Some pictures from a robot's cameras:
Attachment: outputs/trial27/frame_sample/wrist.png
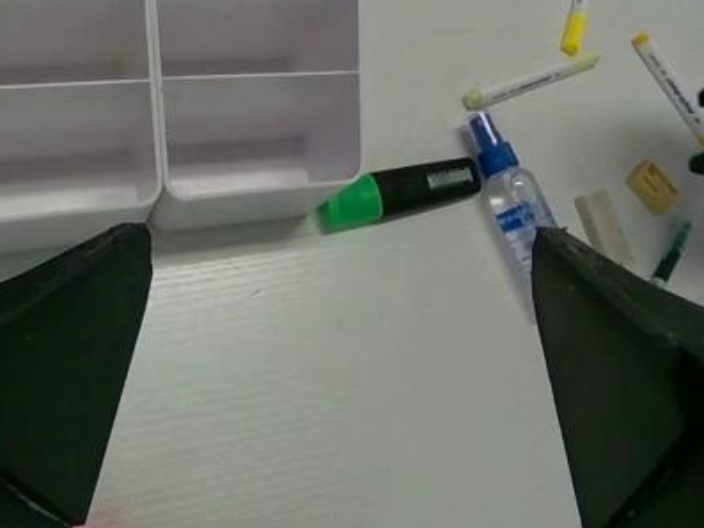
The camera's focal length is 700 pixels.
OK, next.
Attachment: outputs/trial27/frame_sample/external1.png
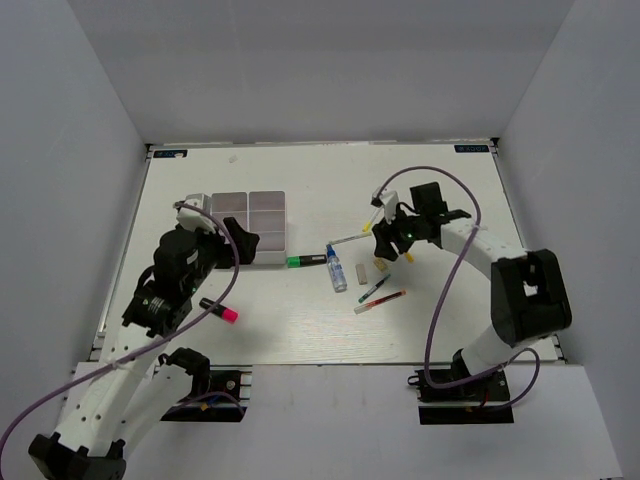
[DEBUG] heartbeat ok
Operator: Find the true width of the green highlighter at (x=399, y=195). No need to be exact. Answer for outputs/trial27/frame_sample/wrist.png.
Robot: approx. 28 mm
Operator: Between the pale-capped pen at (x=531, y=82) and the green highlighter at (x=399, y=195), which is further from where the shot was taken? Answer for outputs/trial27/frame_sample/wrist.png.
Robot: the pale-capped pen
